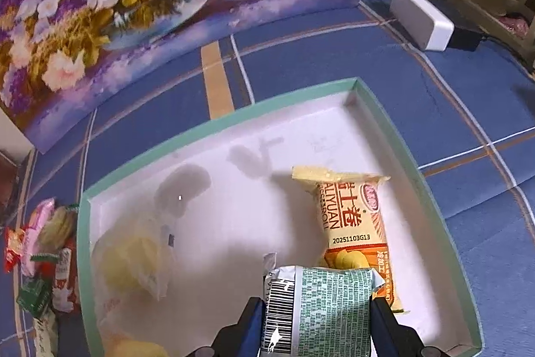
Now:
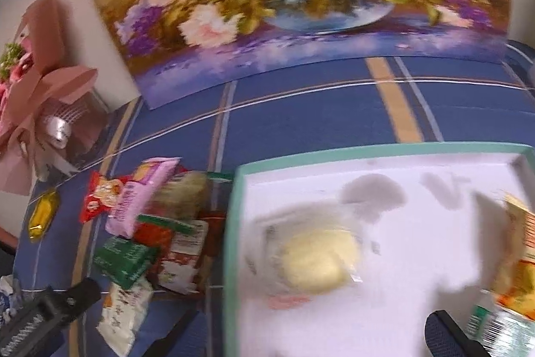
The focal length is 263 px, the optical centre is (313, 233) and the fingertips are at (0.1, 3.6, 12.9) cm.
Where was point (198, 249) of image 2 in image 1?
[68, 273]
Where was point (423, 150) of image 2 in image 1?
[223, 124]
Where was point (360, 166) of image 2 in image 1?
[169, 162]
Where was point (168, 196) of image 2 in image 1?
[45, 235]
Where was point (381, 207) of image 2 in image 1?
[189, 197]
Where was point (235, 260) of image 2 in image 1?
[84, 276]
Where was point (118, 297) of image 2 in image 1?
[38, 327]
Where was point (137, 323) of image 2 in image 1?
[54, 344]
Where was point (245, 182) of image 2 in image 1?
[90, 206]
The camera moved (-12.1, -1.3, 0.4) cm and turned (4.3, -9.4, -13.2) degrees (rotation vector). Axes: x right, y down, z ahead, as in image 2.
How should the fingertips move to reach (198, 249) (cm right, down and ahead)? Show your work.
Match in image 1: (68, 273)
Lens distortion: too large to triangulate
Depth ≈ 20.4 cm
Right of the camera ≈ -9.6 cm
Down from the camera ≈ 1.3 cm
Offset = (right, down, depth) - fingertips = (-9.6, 1.3, 20.4) - (0.1, 3.6, 12.9) = (-9.7, -2.3, 7.5) cm
Between the fingers? no
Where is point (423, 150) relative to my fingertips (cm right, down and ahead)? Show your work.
Match in image 1: (223, 124)
Lens distortion: too large to triangulate
Depth ≈ 20.7 cm
Right of the camera ≈ 9.6 cm
Down from the camera ≈ -7.3 cm
Offset = (right, down, depth) - fingertips = (9.6, -7.3, 20.7) - (0.1, 3.6, 12.9) = (9.5, -10.9, 7.8) cm
Between the fingers? no
